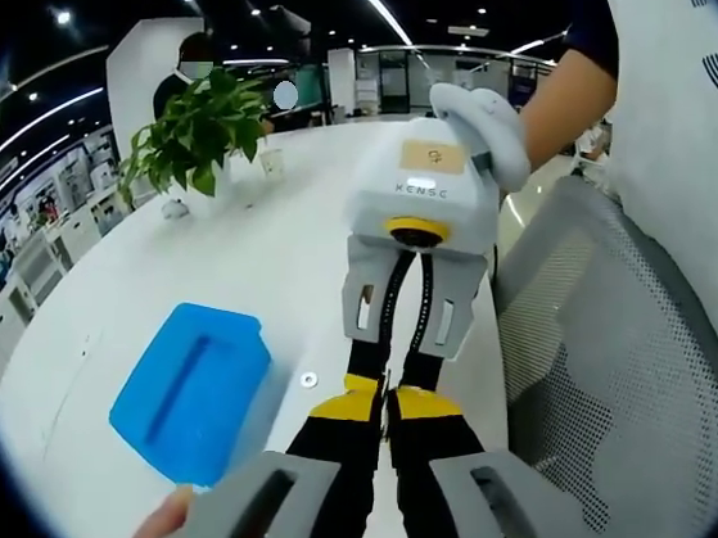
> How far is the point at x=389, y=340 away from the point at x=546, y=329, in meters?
0.184 m.
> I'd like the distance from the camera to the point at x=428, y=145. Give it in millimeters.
98 mm.
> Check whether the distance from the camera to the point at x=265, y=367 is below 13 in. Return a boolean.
True
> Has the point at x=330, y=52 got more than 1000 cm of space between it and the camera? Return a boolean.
False
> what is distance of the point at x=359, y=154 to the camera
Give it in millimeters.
847 mm.
